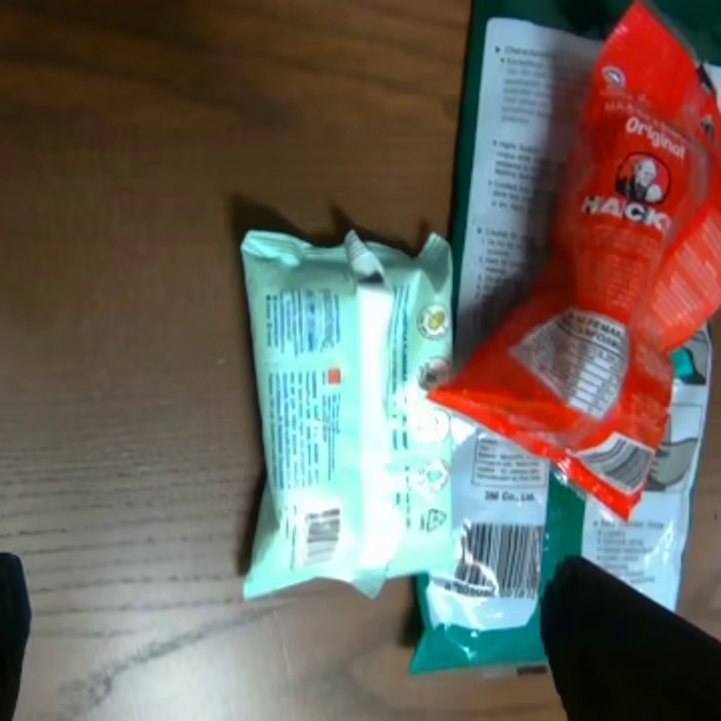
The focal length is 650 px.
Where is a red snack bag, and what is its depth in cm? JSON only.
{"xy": [673, 209], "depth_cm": 21.2}
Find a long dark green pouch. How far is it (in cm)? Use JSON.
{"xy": [527, 523], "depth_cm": 26.4}
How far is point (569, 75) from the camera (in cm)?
25.3
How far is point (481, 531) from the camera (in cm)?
26.0
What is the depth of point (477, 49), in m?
0.25
